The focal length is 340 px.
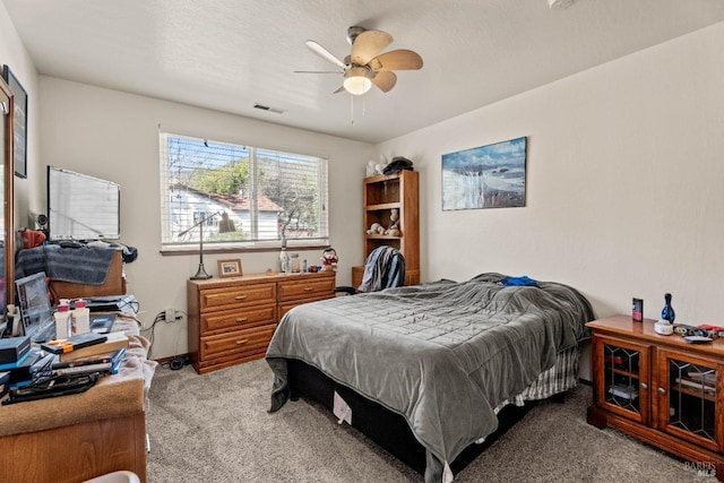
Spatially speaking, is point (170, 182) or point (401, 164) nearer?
point (170, 182)

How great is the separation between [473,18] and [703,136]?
5.60 feet

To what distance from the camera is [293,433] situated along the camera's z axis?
7.10ft

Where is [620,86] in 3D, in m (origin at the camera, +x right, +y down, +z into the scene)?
(1.99, -1.19, 2.59)

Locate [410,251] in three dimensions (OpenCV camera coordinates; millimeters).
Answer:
(606, 128, 4242)

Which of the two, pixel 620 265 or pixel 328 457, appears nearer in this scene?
pixel 328 457

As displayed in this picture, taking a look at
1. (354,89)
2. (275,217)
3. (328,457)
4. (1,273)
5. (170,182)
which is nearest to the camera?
(1,273)

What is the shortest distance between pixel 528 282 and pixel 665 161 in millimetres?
1292

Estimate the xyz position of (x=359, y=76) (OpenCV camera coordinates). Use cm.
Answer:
(-2, -108, 221)

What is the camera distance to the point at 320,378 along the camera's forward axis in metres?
2.29

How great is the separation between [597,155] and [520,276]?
122 cm

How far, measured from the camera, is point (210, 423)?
90.3 inches

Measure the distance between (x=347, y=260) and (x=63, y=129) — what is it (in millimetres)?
3235

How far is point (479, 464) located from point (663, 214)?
6.99 feet

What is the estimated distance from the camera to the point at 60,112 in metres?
2.82

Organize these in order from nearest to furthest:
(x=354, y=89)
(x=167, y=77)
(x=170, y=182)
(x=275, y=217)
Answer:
(x=354, y=89), (x=167, y=77), (x=170, y=182), (x=275, y=217)

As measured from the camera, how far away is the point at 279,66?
2.63 m

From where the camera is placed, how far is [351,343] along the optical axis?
2021mm

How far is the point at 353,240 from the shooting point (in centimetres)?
480

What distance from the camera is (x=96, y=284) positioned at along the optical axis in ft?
7.23

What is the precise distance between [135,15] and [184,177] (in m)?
1.69

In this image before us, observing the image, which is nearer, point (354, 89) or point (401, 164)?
point (354, 89)

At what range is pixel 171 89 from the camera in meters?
3.05
